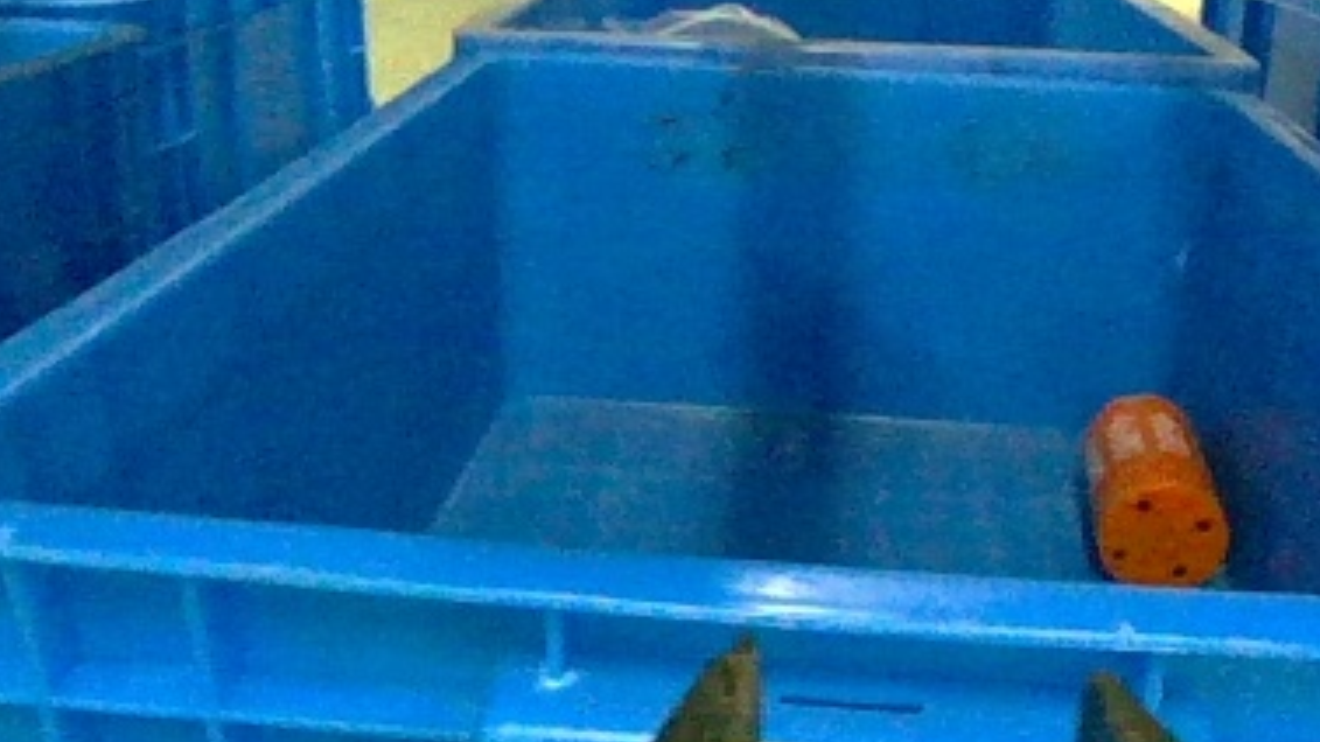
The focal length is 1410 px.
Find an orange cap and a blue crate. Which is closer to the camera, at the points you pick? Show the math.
Orange cap: pixel (1157, 512), depth ≈ 49.4 cm
Blue crate: pixel (295, 582), depth ≈ 19.1 cm
Compare the depths: 19.1 < 49.4
Closer to the camera: blue crate
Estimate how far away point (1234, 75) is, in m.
0.590
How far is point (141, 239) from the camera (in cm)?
66.5
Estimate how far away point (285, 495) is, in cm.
37.4
